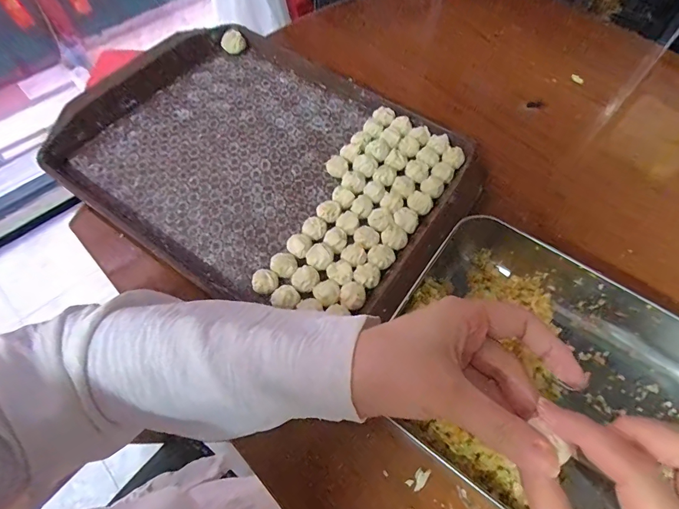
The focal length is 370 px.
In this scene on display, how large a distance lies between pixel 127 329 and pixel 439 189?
1.004 ft

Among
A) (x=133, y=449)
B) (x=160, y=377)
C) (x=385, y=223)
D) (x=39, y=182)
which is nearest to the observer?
(x=160, y=377)

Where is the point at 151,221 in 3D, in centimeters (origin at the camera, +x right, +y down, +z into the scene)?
(-18.7, -3.3, 37.2)

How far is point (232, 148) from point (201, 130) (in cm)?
5.0

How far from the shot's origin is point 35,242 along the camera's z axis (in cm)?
138.9

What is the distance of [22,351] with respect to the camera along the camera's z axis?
10.01 inches

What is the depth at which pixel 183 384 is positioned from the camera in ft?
0.79

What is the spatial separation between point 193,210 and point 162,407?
7.73 inches

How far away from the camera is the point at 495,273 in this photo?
352mm

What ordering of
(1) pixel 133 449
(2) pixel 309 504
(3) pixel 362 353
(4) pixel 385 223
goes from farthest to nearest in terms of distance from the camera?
(1) pixel 133 449, (4) pixel 385 223, (2) pixel 309 504, (3) pixel 362 353

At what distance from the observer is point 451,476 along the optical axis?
0.902 feet

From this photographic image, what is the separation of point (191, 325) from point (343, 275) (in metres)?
0.14

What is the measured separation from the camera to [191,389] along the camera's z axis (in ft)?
0.79

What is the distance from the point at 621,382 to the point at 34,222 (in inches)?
66.81

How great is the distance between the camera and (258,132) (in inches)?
16.84

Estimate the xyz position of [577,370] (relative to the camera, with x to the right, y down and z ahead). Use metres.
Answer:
(0.132, 0.065, 0.208)

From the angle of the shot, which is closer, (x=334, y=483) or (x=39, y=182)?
(x=334, y=483)

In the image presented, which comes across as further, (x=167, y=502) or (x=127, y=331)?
(x=167, y=502)

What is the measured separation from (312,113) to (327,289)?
0.767 ft

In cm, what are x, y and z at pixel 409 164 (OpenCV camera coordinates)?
(7.5, -9.7, 40.0)

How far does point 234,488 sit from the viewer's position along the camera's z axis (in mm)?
496

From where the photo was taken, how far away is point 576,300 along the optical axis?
33.4cm

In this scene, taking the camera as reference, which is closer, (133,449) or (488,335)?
(488,335)
